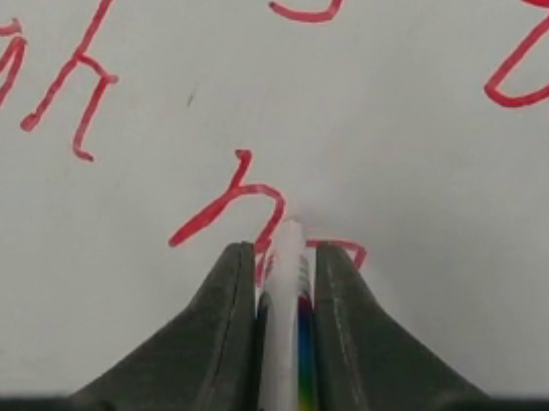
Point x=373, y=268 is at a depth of 7.9 inches.
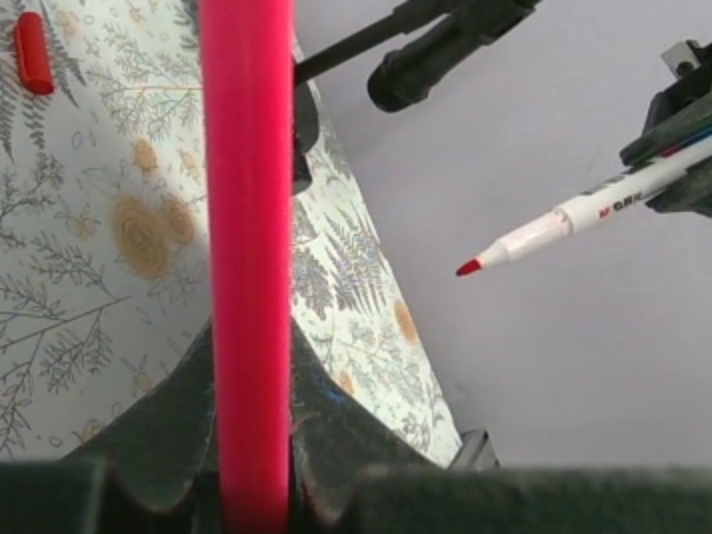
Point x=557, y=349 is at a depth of 29.4 inches.
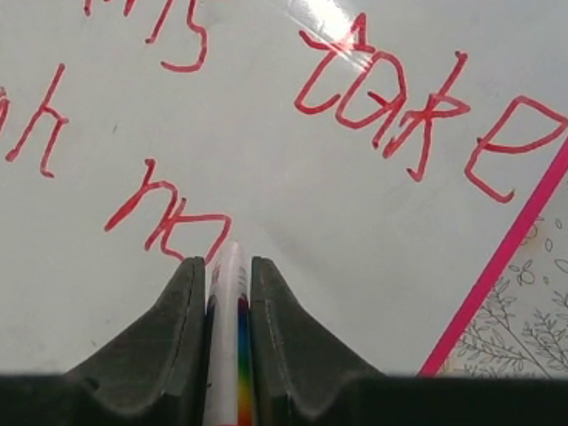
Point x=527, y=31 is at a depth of 8.4 inches.
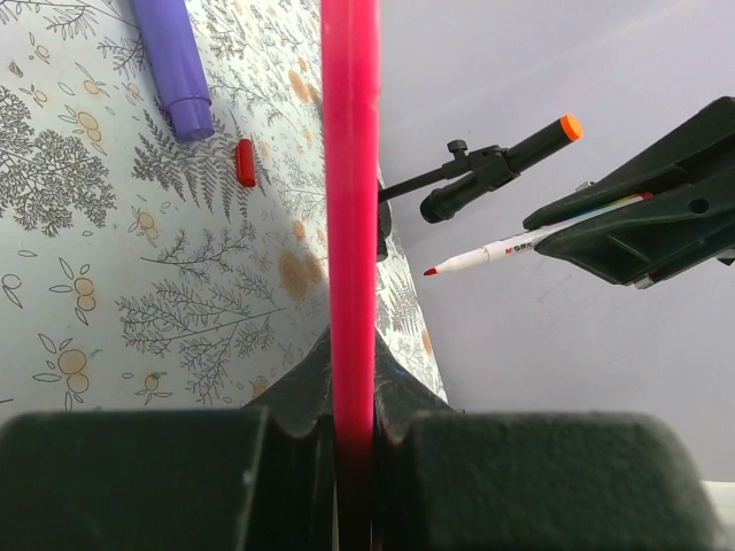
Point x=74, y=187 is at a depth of 8.8 inches.
